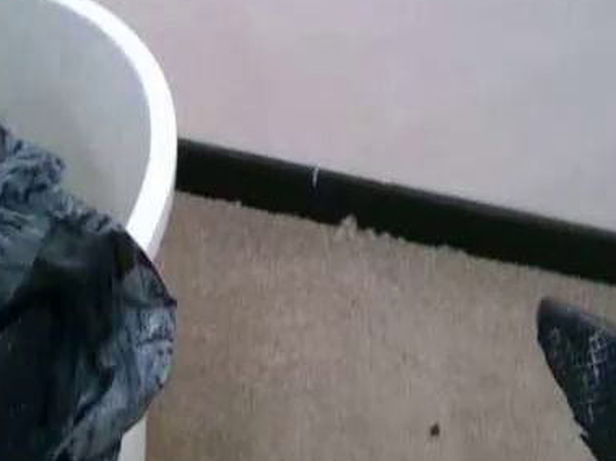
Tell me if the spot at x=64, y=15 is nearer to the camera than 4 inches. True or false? false
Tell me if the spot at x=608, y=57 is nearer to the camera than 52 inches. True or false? true
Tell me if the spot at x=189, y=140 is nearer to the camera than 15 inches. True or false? false
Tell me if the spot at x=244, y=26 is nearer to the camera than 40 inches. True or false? true
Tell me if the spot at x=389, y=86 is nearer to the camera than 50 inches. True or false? true
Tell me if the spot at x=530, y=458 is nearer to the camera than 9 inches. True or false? false
